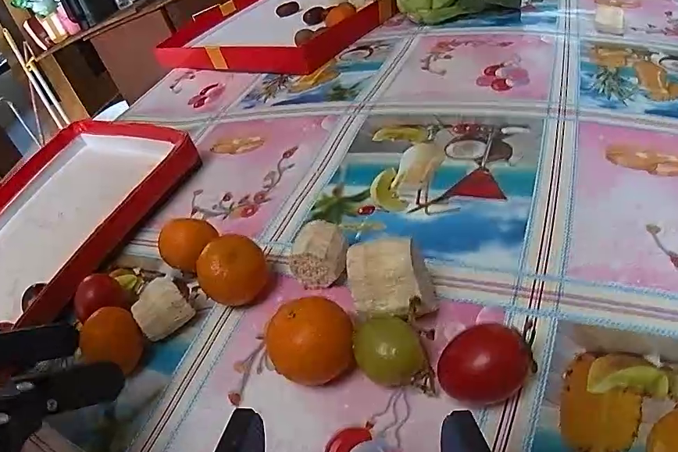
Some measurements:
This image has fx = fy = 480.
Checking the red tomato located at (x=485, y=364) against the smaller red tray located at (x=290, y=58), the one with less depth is the red tomato.
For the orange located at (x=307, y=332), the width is 3.5 cm.
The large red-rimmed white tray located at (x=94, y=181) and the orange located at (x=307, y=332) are 30.8 cm apart.
